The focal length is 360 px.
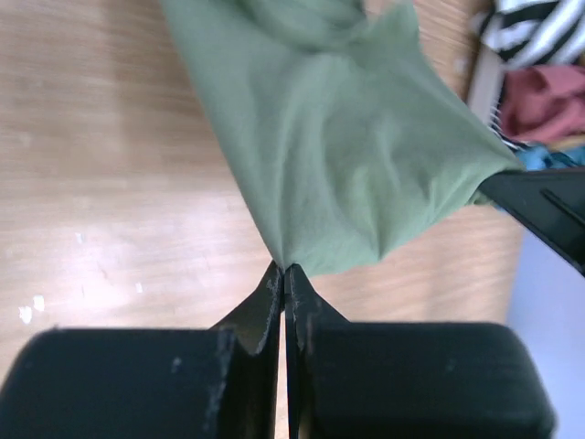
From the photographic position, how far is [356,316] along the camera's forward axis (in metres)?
0.452

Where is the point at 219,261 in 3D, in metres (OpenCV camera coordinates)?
(-0.066, 0.035, 0.322)

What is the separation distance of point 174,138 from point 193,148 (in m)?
0.017

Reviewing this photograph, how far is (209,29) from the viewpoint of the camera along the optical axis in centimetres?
23.7

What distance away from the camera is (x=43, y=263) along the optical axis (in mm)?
243

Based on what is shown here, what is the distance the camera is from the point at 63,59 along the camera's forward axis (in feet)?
0.742

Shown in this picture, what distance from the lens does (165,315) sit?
0.303 m

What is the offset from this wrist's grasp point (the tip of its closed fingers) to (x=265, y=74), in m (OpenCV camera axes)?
(-0.015, -0.114, 0.083)

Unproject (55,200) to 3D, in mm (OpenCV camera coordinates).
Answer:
(-161, -14, 240)

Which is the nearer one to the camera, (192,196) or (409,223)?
(409,223)

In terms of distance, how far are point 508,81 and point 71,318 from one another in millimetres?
519

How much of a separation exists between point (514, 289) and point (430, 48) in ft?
1.797

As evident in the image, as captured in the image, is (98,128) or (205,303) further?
(205,303)

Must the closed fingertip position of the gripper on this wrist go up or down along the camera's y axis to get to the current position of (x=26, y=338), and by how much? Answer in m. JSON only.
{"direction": "down", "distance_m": 0.063}

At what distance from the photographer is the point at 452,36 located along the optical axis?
44.5cm

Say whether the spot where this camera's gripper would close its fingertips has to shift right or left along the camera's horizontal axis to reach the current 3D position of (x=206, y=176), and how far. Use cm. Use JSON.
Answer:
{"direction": "left", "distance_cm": 6.9}

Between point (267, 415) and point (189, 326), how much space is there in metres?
0.272

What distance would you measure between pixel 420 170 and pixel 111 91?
0.708 ft

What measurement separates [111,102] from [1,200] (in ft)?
0.304

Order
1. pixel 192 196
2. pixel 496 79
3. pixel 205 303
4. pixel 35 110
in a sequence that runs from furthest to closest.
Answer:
pixel 496 79
pixel 205 303
pixel 192 196
pixel 35 110

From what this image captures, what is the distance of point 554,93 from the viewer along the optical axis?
16.35 inches

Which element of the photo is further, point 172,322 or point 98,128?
point 172,322

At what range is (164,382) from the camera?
0.100 feet

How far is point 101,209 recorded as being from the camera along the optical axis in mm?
257

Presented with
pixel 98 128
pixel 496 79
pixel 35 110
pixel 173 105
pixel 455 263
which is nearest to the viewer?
pixel 35 110

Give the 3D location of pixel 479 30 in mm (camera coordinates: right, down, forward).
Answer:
(237, -243, 453)

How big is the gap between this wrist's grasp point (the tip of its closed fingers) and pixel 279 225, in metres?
0.022
